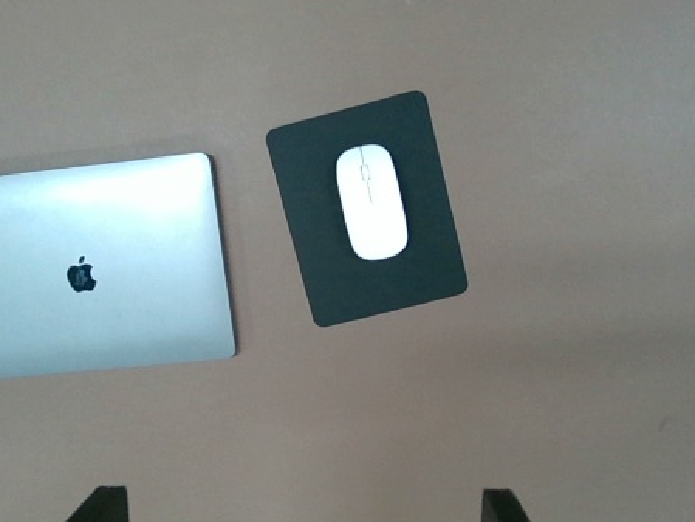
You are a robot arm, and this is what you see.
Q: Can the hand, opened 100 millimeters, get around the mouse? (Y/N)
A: Y
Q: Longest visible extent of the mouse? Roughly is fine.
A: 113 millimeters
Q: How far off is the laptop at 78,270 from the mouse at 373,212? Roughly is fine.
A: 311 millimeters
